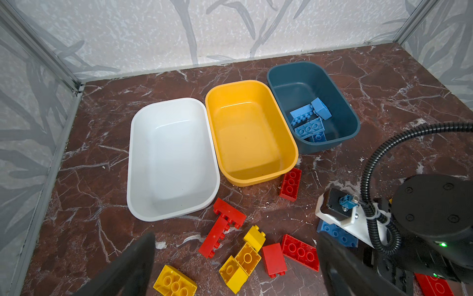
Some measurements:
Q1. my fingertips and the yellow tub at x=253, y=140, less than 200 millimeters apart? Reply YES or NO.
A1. NO

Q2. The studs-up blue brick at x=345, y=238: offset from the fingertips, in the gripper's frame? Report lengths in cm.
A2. 20.4 centimeters to the right / 18.8 centimeters down / 13.7 centimeters forward

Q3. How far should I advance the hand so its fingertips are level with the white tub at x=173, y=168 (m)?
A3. 0.260 meters

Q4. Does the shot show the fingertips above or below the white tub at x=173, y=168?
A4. below

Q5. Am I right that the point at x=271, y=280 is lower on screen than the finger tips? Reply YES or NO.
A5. YES

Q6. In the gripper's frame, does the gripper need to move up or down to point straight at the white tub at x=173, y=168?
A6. down

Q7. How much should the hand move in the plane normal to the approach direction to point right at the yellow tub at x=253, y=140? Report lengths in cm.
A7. 5.0 centimeters to the right / 8.4 centimeters down

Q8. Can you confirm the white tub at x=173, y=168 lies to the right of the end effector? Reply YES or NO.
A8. NO

